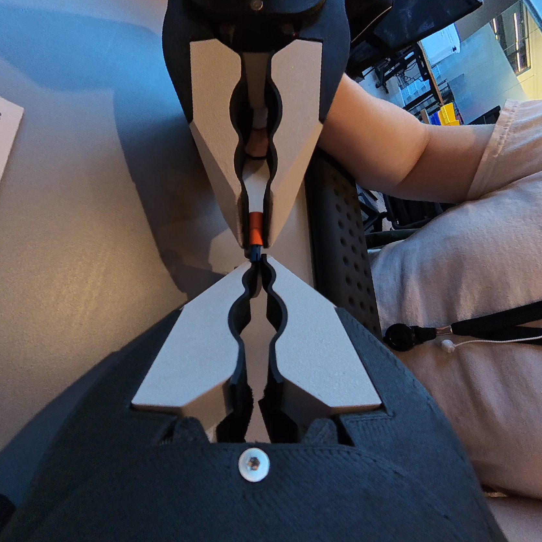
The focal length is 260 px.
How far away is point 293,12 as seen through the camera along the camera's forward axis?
0.131 metres

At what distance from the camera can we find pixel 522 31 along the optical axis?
15.676 feet

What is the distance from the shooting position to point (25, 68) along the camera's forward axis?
0.125 metres

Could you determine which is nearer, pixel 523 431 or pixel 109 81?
pixel 109 81

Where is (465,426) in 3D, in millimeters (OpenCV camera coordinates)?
(188, 153, 254)

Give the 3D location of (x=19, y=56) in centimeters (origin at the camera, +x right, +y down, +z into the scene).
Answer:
(-12.0, -10.1, 12.5)

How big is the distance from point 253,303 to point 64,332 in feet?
0.368

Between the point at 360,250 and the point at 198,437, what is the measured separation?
0.287 meters

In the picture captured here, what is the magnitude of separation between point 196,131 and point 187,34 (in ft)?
0.161

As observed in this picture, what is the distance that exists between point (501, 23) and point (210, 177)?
7426mm

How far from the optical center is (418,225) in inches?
66.14

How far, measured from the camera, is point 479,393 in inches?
9.87

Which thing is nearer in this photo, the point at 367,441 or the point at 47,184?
the point at 367,441

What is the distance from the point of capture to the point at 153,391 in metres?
0.065

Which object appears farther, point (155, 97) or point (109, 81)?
point (155, 97)

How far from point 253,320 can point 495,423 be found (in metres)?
0.247

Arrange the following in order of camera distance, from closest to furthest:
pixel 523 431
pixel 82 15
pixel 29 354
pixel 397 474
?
pixel 397 474, pixel 29 354, pixel 82 15, pixel 523 431

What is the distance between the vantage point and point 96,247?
12.4 cm

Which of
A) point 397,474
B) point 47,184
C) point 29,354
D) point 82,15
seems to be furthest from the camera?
point 82,15

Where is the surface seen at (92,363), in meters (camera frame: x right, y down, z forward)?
(-0.078, 0.041, 0.108)

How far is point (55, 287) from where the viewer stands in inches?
4.23

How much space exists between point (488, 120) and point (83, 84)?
6.809 feet

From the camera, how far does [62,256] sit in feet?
0.370
